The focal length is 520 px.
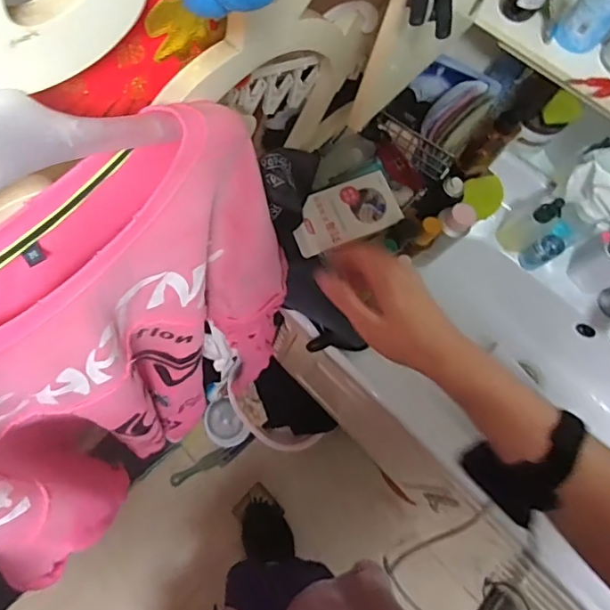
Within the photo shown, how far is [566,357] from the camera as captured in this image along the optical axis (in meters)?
1.030

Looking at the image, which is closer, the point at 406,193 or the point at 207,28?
the point at 207,28

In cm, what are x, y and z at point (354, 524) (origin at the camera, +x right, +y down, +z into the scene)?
(12.1, 57.7, 156.7)

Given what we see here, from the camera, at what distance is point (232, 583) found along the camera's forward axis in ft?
2.814

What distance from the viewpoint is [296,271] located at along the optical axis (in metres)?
0.782

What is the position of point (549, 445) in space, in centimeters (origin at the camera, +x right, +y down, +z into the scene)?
(18.4, 10.2, 45.2)

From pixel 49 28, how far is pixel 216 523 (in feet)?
5.066

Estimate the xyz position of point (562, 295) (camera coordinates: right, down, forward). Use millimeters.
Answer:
(445, -29, 987)

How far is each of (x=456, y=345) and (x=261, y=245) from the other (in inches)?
8.83

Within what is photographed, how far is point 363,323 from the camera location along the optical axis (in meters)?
0.494

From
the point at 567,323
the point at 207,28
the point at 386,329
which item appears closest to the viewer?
the point at 207,28

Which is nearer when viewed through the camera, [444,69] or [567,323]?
[444,69]

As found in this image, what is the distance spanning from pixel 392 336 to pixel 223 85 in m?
0.263

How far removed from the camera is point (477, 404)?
18.56 inches

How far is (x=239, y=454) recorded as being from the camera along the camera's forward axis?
1.555 metres

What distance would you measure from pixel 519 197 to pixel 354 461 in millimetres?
891

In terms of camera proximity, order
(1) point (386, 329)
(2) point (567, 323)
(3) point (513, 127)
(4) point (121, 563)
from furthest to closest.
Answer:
1. (4) point (121, 563)
2. (2) point (567, 323)
3. (3) point (513, 127)
4. (1) point (386, 329)

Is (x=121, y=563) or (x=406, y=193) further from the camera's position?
(x=121, y=563)

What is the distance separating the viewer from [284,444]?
142.8 centimetres

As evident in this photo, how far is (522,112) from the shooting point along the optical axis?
0.960m

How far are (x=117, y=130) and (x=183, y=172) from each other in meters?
0.064

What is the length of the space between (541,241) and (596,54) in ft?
1.082

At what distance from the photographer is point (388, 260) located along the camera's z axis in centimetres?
50.3
